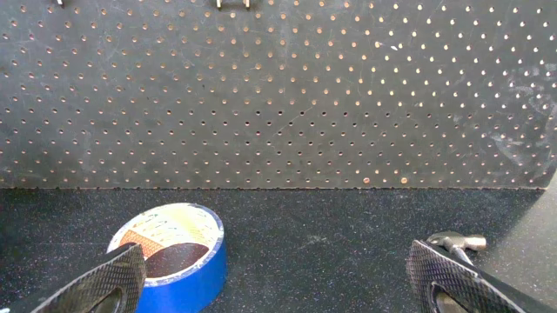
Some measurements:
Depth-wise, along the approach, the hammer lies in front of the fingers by 5.6 inches.
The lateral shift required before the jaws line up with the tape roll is 4.0 inches to the left.
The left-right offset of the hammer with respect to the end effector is 6.8 inches to the right.
